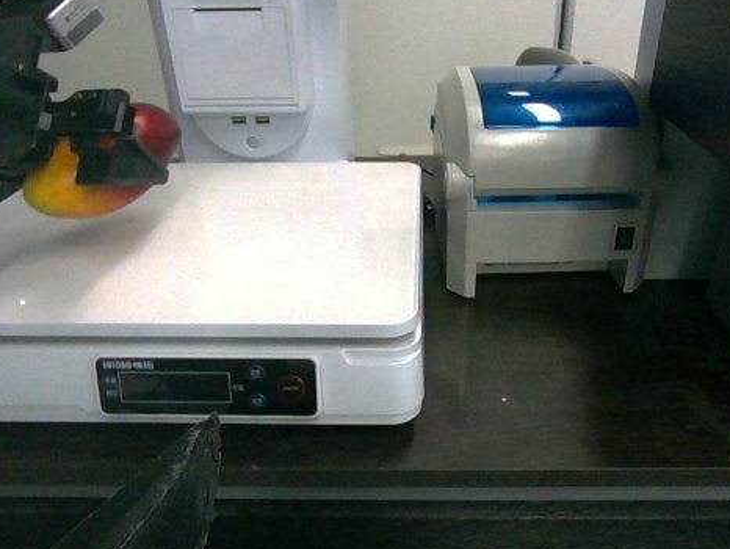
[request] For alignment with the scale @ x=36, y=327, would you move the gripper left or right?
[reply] left
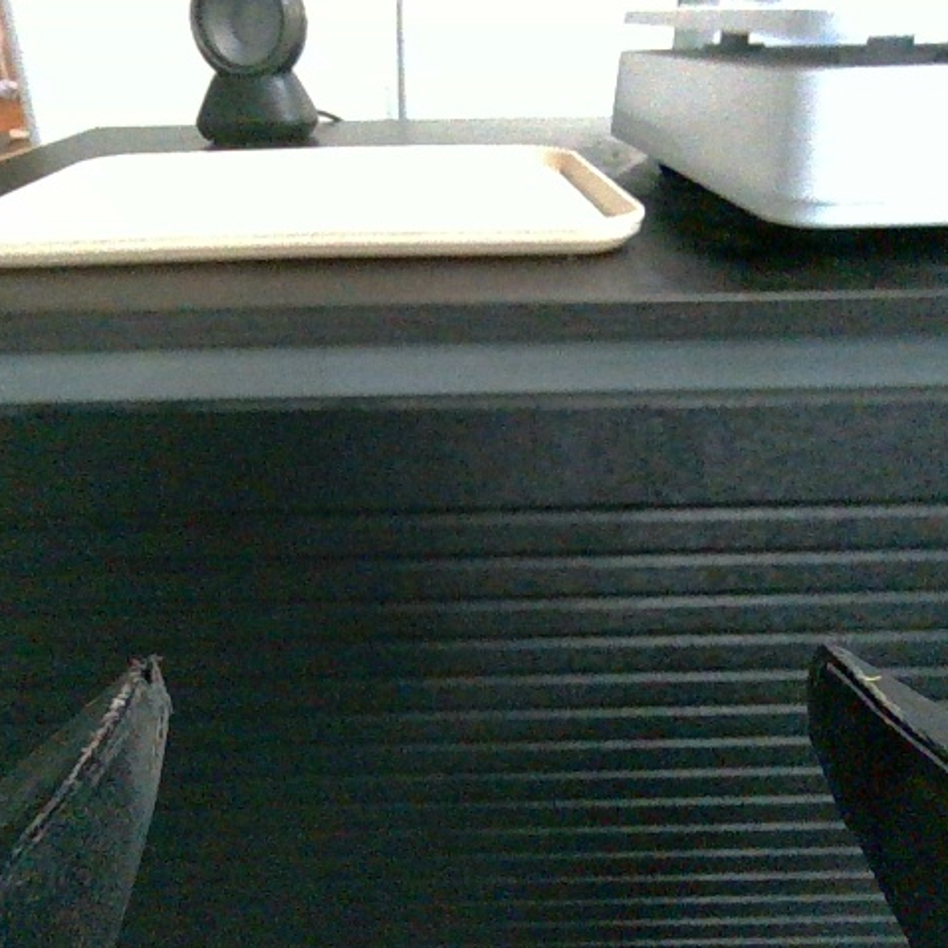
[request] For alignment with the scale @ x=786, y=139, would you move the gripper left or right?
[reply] right
